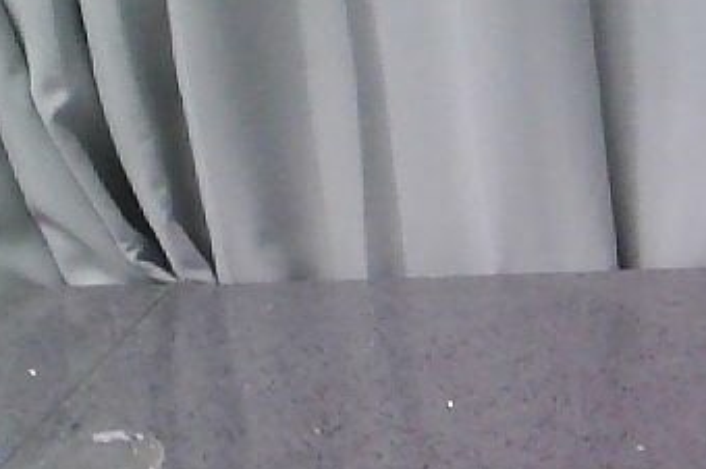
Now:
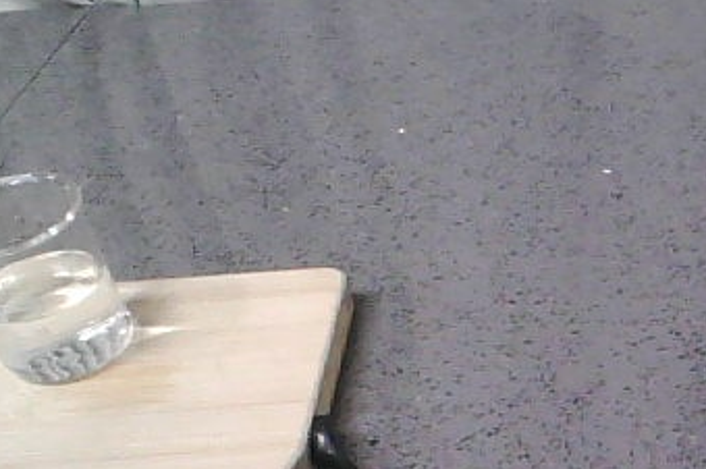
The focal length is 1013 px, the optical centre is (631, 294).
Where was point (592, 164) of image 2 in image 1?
[627, 441]
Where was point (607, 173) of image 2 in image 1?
[641, 449]
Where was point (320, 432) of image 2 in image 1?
out of view
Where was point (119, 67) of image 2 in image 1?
[195, 338]
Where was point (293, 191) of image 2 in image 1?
[345, 457]
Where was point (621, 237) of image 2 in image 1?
out of view
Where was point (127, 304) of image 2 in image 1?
out of view
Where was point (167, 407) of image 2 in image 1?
out of view
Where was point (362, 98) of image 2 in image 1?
[415, 372]
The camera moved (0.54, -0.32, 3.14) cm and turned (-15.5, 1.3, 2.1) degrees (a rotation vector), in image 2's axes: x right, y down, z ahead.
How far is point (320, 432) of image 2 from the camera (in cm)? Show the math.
In image 1: out of view, so can't triangulate
Depth by eye ≈ 34.2 cm
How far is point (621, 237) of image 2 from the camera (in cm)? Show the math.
In image 1: out of view, so can't triangulate
Depth by eye ≈ 45.0 cm
